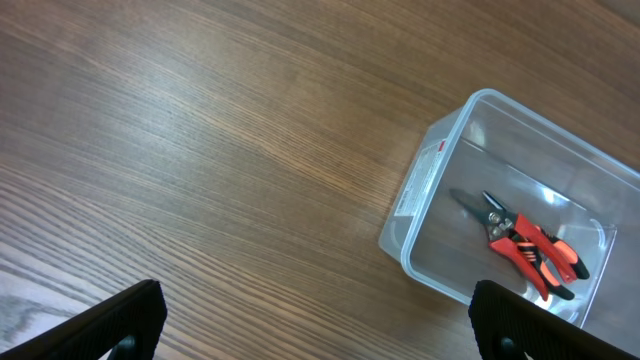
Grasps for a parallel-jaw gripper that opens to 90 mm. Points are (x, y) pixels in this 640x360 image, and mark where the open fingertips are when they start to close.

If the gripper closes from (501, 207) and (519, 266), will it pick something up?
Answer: No

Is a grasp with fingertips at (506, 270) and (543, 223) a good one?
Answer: Yes

